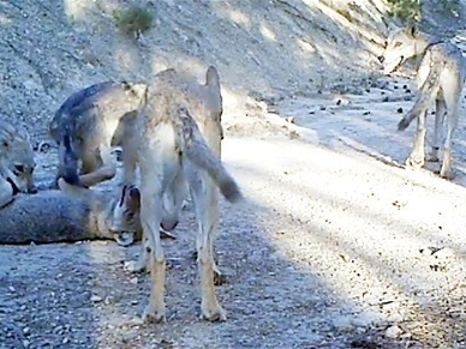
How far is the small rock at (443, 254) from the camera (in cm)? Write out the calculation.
Edges: (432, 255), (455, 255)
Actual span ~ 19.2 cm
Span in pixels = 455 - 432 = 23 px
Focal length ~ 970 px
Depth = focal length * actual span / span in pixels = 970 * 19.2 / 23 = 809.7 cm
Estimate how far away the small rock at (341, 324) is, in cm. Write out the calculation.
Edges: (332, 323), (351, 323)
Actual span ~ 12.2 cm
Span in pixels = 351 - 332 = 19 px
Depth = focal length * actual span / span in pixels = 970 * 12.2 / 19 = 622.8 cm
